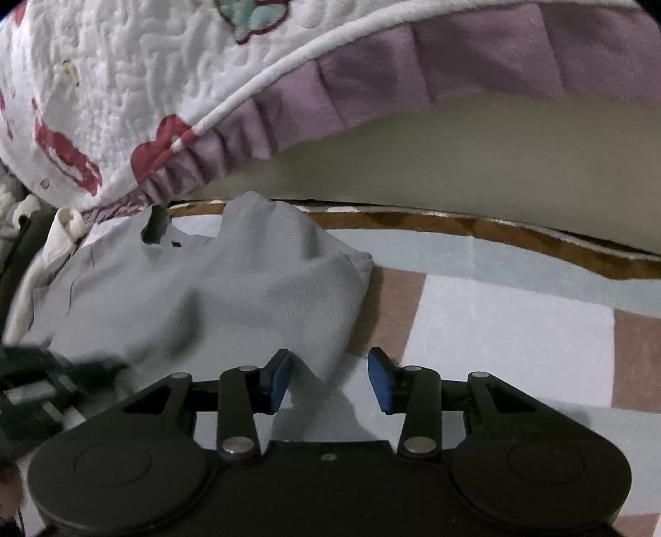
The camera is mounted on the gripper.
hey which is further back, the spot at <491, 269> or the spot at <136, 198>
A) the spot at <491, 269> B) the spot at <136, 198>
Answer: B)
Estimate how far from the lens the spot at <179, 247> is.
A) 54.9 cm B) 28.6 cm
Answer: B)
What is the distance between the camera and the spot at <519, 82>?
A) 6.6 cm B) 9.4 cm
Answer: B)
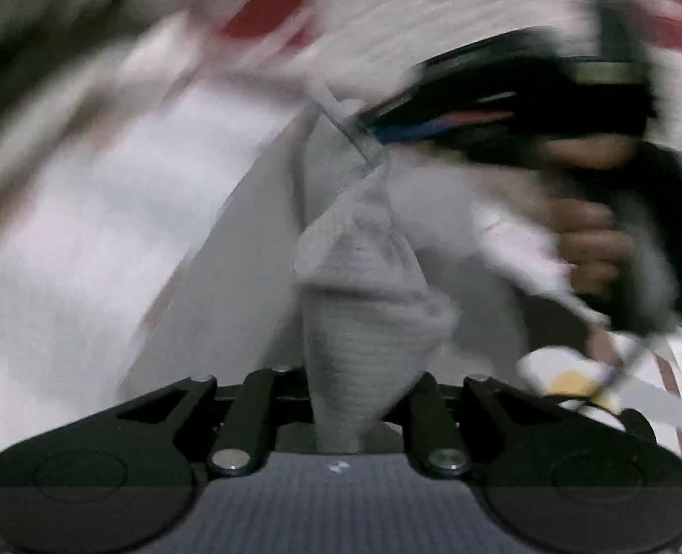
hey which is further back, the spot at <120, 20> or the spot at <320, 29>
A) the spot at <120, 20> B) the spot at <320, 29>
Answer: B)
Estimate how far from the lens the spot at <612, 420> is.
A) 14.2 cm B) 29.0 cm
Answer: B)
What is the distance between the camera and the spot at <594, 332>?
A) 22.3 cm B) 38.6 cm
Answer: B)
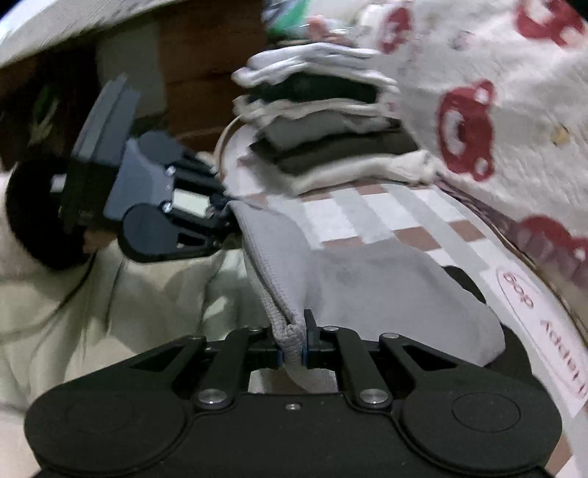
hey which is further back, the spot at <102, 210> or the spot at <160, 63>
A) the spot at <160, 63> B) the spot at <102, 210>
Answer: A)
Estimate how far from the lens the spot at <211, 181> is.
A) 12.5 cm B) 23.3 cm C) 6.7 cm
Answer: B)
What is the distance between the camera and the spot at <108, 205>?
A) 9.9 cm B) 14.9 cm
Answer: B)
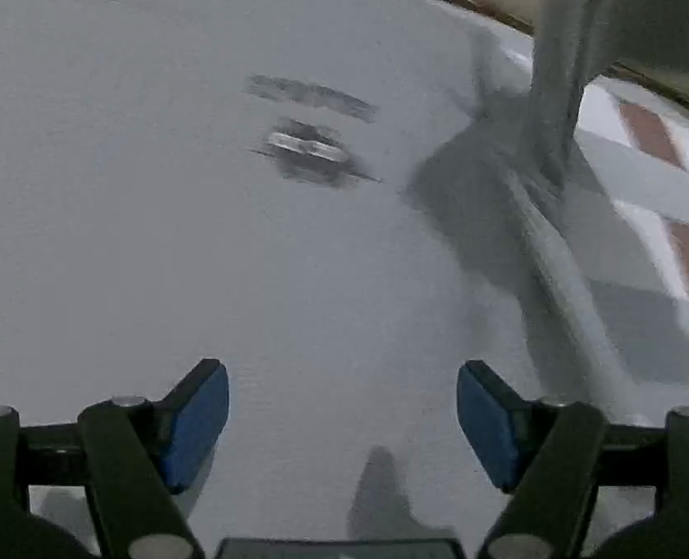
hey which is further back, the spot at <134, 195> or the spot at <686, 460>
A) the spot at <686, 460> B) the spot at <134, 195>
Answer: B)
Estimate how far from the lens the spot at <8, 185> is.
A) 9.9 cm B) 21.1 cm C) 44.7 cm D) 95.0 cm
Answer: B)
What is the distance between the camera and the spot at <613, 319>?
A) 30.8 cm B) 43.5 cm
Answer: A)
